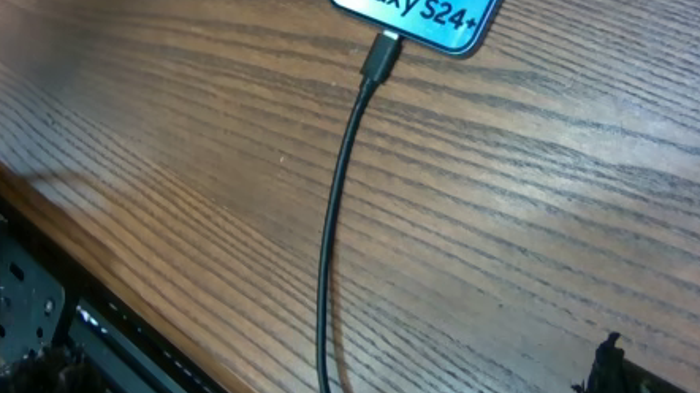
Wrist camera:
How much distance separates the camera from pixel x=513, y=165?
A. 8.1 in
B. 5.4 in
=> A. 8.1 in
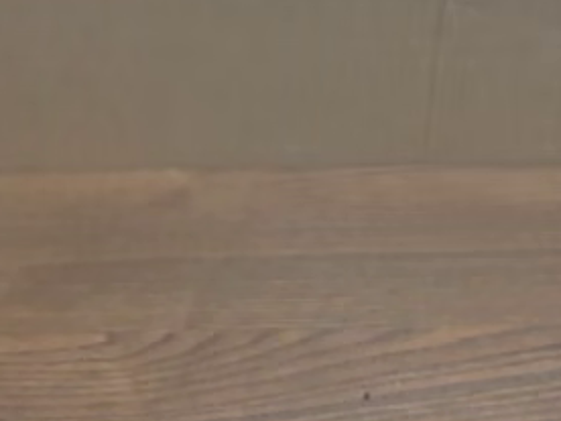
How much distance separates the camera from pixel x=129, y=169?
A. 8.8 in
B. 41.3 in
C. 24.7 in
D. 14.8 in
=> C. 24.7 in
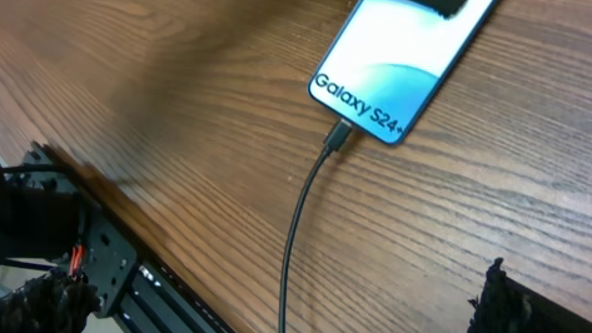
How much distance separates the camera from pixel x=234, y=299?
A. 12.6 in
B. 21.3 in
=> A. 12.6 in
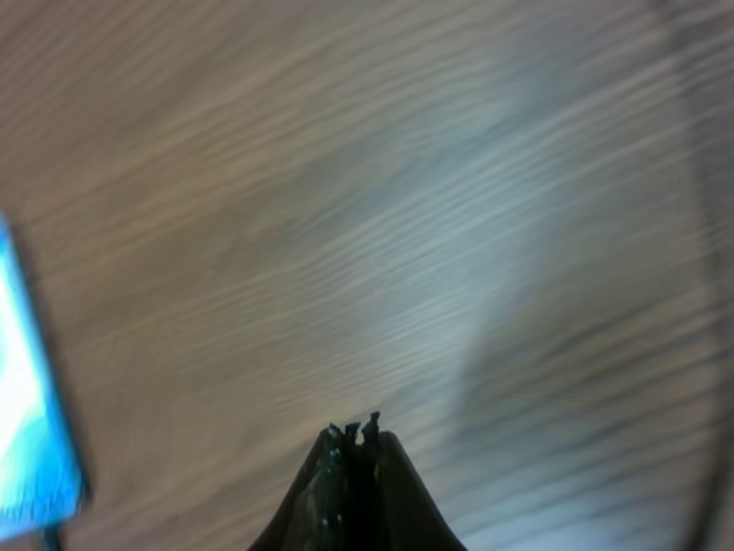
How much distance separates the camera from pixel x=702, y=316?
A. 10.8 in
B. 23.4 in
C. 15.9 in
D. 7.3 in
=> D. 7.3 in
